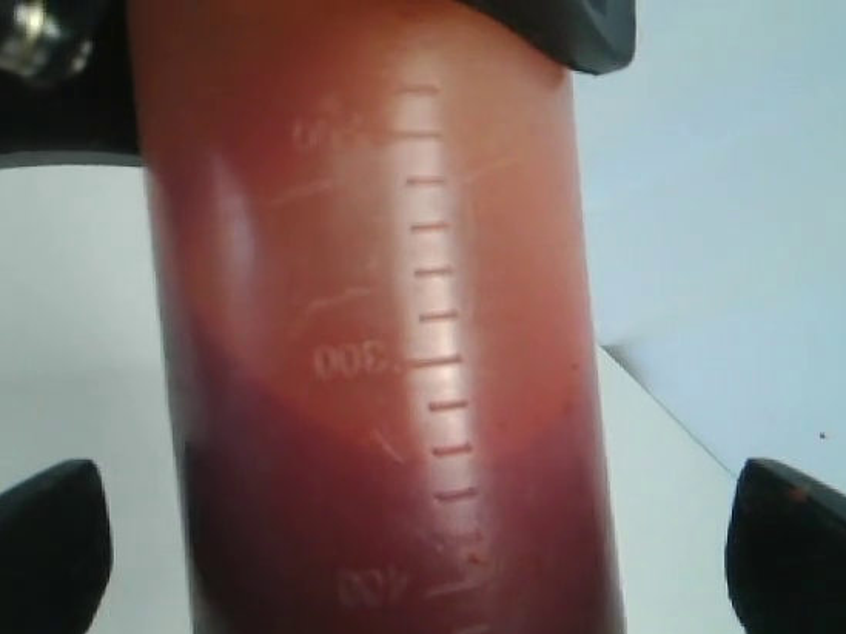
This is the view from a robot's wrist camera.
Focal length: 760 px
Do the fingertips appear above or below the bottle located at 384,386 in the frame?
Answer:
below
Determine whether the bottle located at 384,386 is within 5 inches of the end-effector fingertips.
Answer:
yes
